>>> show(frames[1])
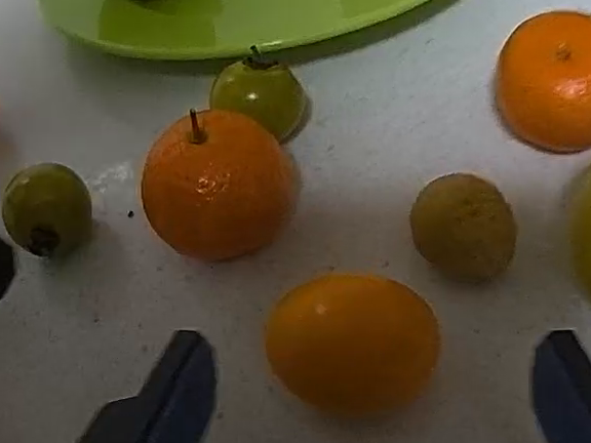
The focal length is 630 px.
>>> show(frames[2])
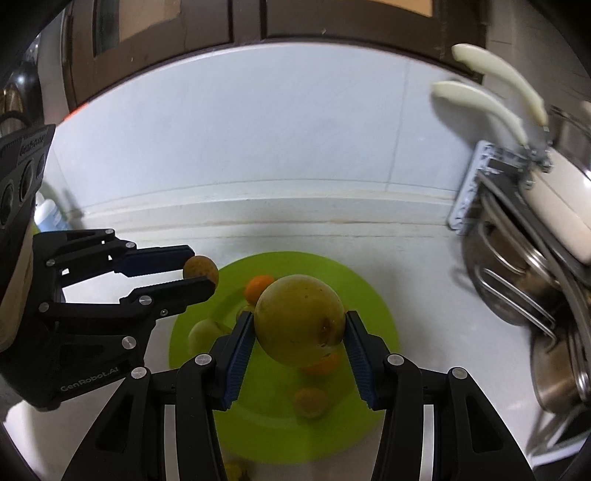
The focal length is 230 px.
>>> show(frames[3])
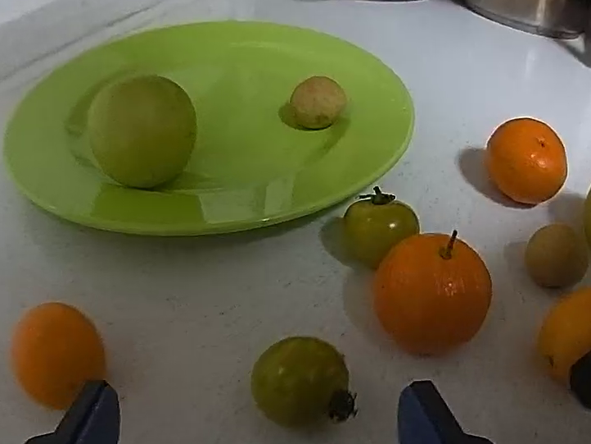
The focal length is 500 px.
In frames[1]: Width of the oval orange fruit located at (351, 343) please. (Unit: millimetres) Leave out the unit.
38
